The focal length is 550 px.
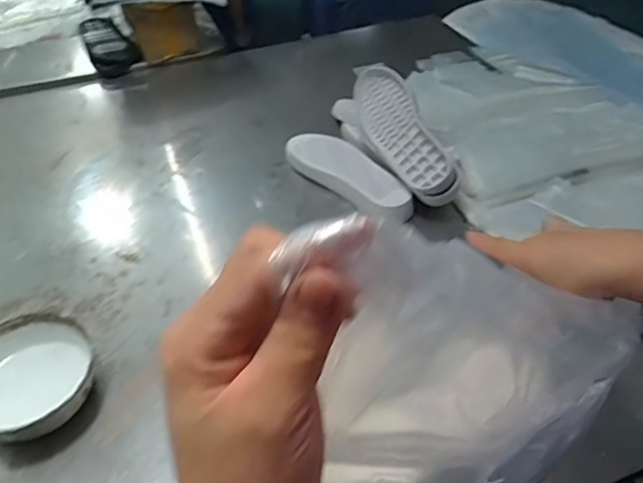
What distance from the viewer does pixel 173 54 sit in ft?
3.380

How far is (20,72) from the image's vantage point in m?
1.048

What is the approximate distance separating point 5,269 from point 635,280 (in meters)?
0.754

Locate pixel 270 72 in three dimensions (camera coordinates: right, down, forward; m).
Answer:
(-0.091, -0.297, 0.971)

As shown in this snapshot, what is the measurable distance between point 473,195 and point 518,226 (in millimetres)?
77

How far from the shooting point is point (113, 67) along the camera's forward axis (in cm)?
105.6

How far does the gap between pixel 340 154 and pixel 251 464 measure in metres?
0.682

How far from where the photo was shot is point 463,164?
765mm

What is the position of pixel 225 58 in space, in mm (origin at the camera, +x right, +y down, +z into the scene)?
(-182, -345, 1040)

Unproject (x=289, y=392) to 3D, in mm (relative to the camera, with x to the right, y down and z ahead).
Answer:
(-11, 52, 191)

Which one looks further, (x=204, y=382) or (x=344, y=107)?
(x=344, y=107)

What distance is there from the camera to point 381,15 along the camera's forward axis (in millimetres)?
1482

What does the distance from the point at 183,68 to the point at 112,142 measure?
213 mm

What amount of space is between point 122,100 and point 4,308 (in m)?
0.456

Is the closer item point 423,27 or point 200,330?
point 200,330

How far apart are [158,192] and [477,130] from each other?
496 millimetres

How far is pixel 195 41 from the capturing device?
1.020m

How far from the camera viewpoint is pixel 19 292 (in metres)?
0.737

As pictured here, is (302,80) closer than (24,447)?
No

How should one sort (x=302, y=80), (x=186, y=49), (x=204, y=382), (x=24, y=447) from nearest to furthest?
(x=204, y=382) → (x=24, y=447) → (x=302, y=80) → (x=186, y=49)

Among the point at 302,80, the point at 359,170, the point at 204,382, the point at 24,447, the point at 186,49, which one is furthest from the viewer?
the point at 186,49

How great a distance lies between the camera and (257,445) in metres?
0.189

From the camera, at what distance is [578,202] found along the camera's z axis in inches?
28.93
